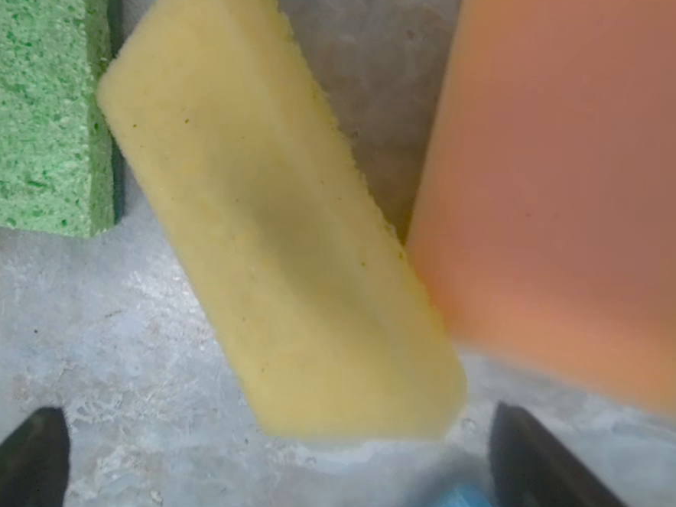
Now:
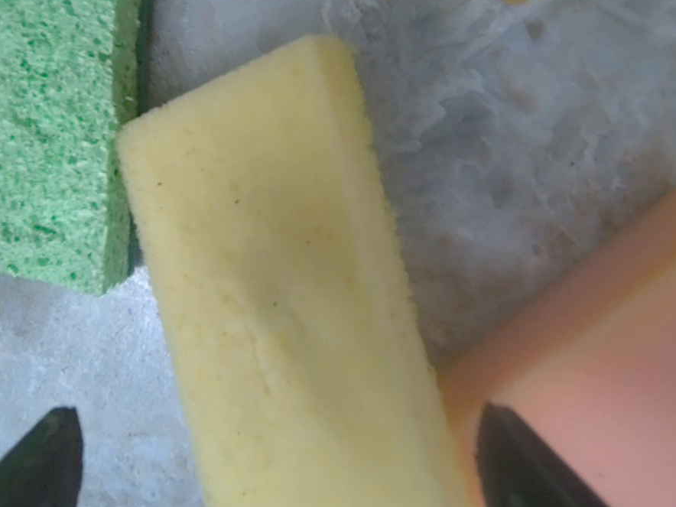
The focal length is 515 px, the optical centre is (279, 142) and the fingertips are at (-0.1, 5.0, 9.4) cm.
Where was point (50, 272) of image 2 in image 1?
[44, 222]
